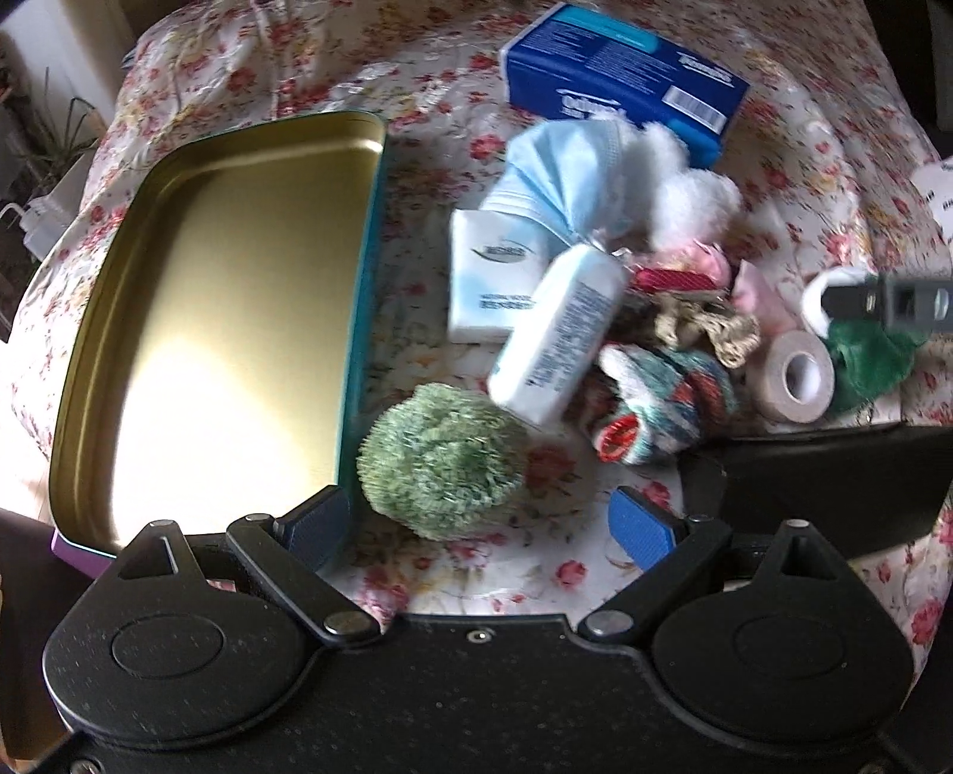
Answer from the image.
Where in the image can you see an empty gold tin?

(227, 310)

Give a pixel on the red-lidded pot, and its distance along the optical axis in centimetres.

There isn't a red-lidded pot in this view.

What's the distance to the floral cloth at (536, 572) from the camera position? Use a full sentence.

The scene depth at the floral cloth at (536, 572) is 18.4 centimetres.

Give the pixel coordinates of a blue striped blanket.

I can't answer that: there isn't a blue striped blanket in the photo.

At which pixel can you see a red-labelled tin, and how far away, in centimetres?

The camera can't see the red-labelled tin from here.

